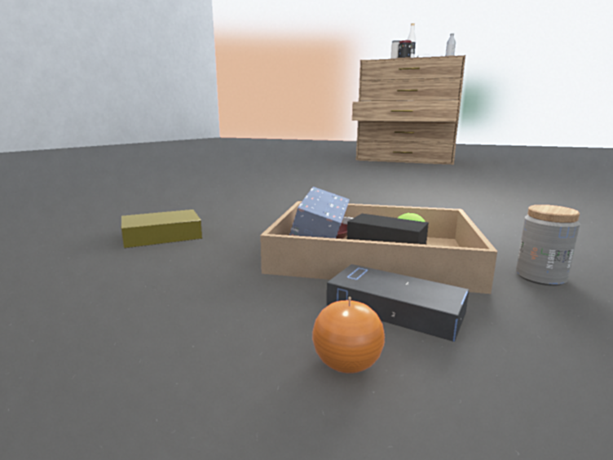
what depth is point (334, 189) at Approx. 1532 millimetres
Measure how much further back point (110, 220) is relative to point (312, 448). Approx. 721 millimetres
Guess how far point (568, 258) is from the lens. Approx. 630 millimetres
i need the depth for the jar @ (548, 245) Approx. 627 millimetres
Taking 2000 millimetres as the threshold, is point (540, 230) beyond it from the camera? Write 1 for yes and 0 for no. 0
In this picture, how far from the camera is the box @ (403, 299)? Approx. 511 millimetres
